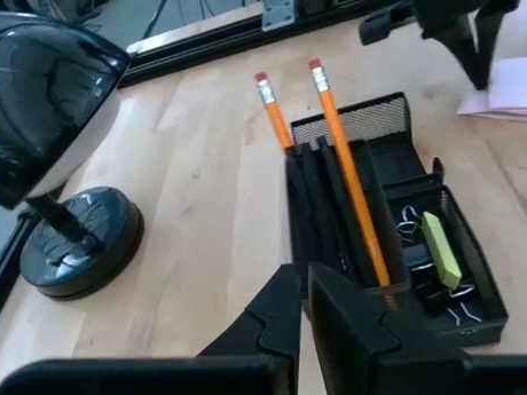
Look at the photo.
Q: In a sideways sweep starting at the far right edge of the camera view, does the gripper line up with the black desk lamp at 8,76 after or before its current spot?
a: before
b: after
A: b
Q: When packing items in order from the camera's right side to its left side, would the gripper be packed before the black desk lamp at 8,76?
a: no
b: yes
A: b
